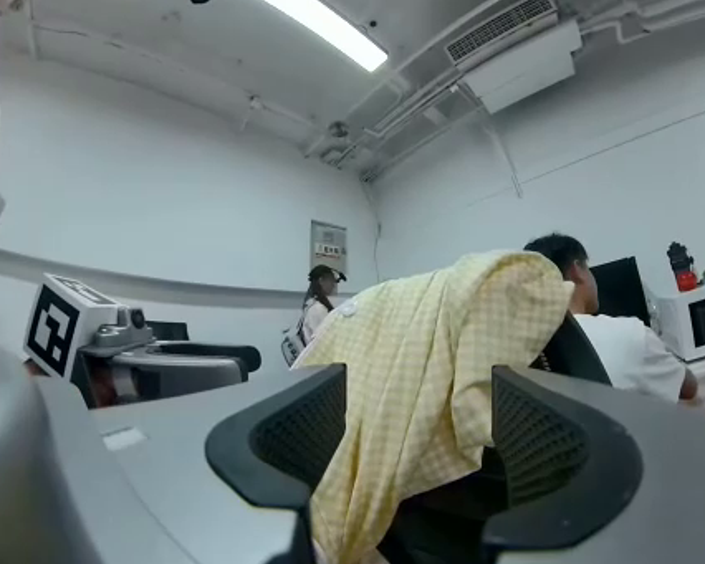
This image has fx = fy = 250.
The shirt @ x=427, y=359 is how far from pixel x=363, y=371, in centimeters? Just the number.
4.8
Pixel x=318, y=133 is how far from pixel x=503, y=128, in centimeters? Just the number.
195.8
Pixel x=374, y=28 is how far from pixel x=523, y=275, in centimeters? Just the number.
251.4
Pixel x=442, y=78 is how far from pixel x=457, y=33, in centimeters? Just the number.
45.4
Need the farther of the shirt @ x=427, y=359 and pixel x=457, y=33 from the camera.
pixel x=457, y=33
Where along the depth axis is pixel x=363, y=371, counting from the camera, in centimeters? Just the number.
16.7
